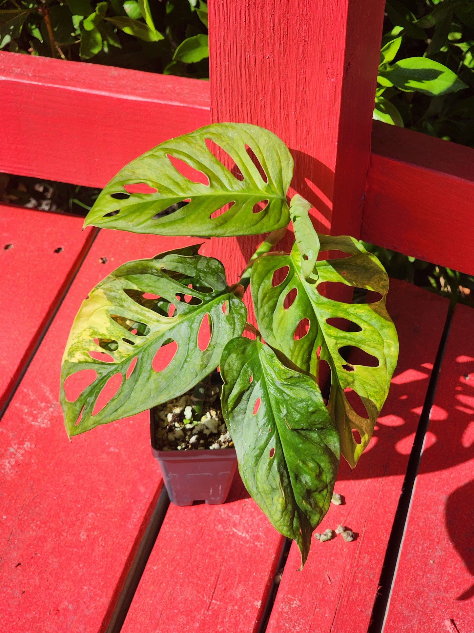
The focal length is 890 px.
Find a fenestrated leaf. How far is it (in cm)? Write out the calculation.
Pixel: (278, 439)
Endpoints: (242, 338), (305, 560)
Size in the image = sqrt((305 - 242)**2 + (560 - 338)**2) = 231 px
Physical size ~ 19.8 cm
Depth = focal length * physical size / size in the image = 890 * 19.8 / 231 = 76.3 cm
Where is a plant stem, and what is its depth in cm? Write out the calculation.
Pixel: (261, 251)
Endpoints: (239, 282), (283, 226)
Size in the image = sqrt((283 - 239)**2 + (282 - 226)**2) = 71 px
Physical size ~ 6.7 cm
Depth = focal length * physical size / size in the image = 890 * 6.7 / 71 = 84.0 cm
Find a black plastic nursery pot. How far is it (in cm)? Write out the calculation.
Pixel: (195, 473)
Endpoints: (154, 456), (229, 485)
Size in the image = sqrt((229 - 154)**2 + (485 - 456)**2) = 80 px
Physical size ~ 8.6 cm
Depth = focal length * physical size / size in the image = 890 * 8.6 / 80 = 95.7 cm
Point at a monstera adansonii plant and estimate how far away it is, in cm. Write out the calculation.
Pixel: (282, 310)
Endpoints: (149, 152), (329, 500)
Size in the image = sqrt((329 - 149)**2 + (500 - 152)**2) = 392 px
Physical size ~ 34.8 cm
Depth = focal length * physical size / size in the image = 890 * 34.8 / 392 = 79.0 cm
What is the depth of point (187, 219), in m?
0.768
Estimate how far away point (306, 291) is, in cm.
80.1
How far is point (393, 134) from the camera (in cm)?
88.7
